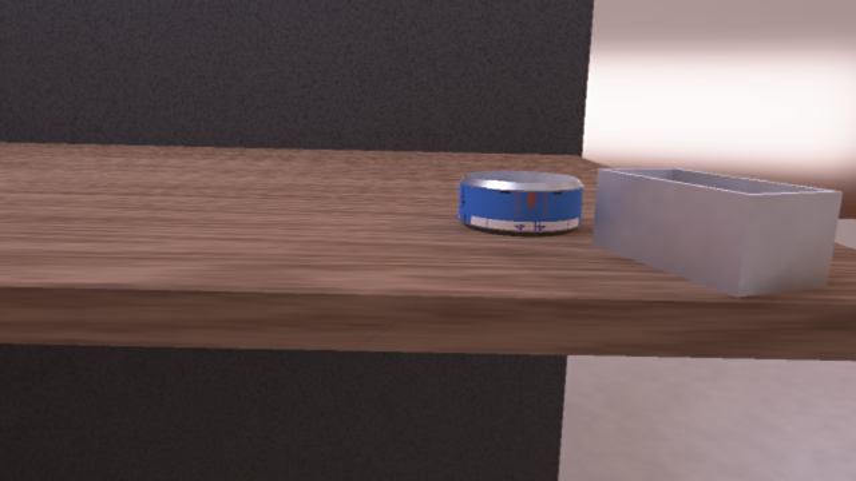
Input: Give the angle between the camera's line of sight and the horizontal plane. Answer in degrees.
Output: Approximately 12°
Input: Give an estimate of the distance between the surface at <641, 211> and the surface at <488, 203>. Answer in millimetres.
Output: Approximately 100 mm
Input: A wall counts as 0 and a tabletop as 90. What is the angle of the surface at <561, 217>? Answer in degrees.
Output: Approximately 0°
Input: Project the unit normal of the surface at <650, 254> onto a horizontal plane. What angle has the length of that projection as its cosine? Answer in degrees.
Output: Approximately 0°
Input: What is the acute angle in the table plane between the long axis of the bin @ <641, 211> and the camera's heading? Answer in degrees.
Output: Approximately 21°
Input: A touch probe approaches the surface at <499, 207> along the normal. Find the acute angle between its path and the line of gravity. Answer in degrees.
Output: Approximately 90°
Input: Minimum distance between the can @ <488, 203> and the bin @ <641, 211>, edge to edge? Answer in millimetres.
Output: Approximately 27 mm
